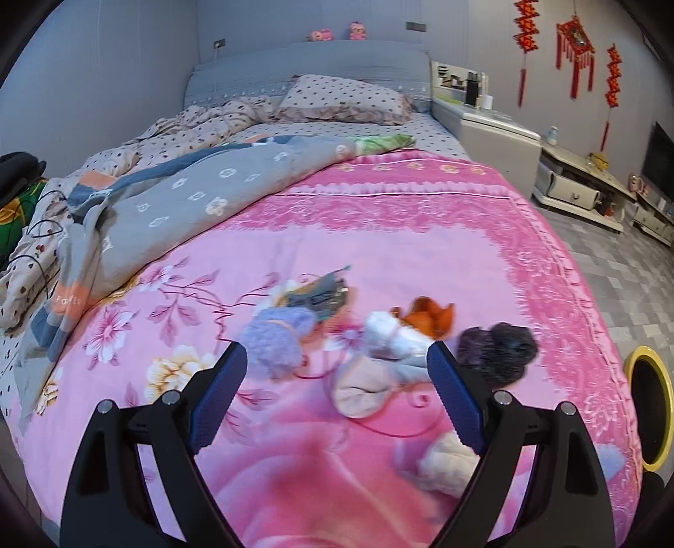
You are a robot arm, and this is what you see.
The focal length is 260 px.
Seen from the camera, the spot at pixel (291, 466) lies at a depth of 16 centimeters.
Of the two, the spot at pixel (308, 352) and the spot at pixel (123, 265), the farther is the spot at pixel (123, 265).
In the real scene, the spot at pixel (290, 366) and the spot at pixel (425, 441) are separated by 13 centimeters, point to point.
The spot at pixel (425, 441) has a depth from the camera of 18 centimeters.
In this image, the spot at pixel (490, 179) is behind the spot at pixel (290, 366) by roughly 31 centimeters.
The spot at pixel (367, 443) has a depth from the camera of 18 centimeters.
